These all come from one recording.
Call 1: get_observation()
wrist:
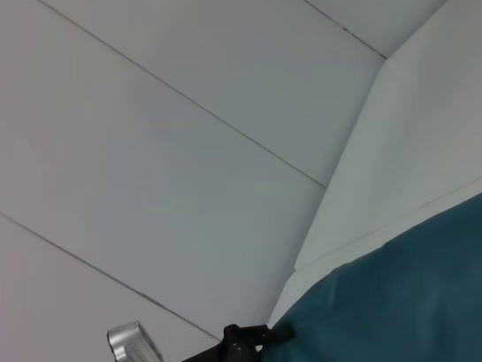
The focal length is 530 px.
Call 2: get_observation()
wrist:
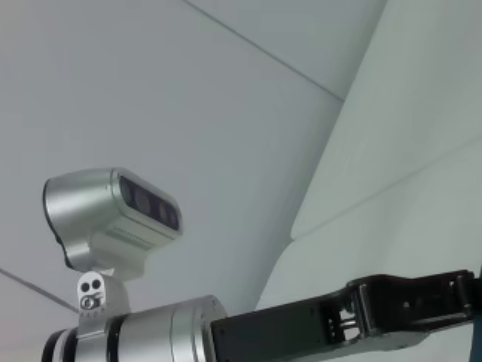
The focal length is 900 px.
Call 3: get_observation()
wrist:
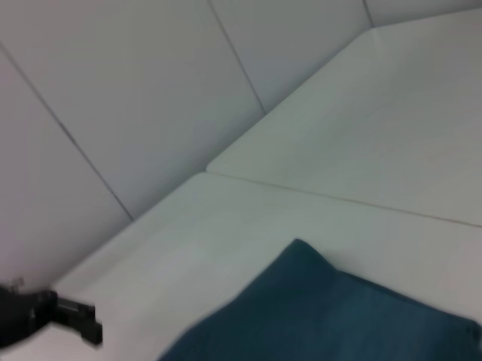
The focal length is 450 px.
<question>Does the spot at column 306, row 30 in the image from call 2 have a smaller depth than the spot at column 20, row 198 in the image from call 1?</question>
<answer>Nope.</answer>
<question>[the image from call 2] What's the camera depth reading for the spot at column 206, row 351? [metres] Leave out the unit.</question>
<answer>0.469</answer>
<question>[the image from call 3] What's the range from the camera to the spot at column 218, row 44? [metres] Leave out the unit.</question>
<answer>0.984</answer>
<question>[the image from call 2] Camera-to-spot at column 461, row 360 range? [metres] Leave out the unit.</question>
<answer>0.547</answer>
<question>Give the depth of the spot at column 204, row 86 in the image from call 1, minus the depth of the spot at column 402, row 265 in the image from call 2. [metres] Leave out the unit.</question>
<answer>0.427</answer>
